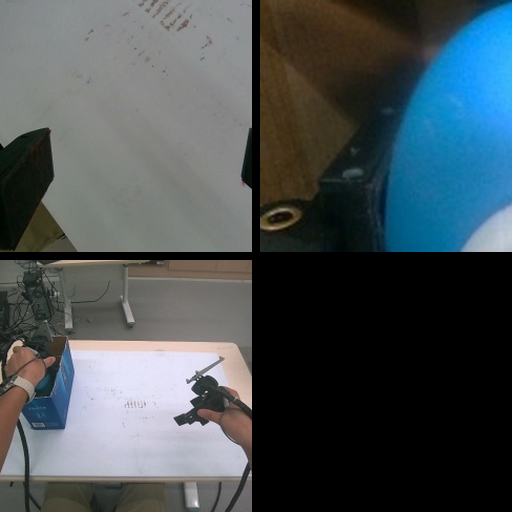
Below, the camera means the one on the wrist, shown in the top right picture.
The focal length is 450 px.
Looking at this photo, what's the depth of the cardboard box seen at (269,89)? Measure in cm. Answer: 9.2 centimeters
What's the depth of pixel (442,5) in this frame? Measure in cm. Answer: 20.8 centimeters
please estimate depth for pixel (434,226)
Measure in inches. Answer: 2.9 inches
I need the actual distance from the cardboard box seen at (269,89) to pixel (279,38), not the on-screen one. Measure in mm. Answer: 12 millimeters
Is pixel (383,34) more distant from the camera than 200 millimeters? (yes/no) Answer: no
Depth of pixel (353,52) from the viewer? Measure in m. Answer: 0.128 meters
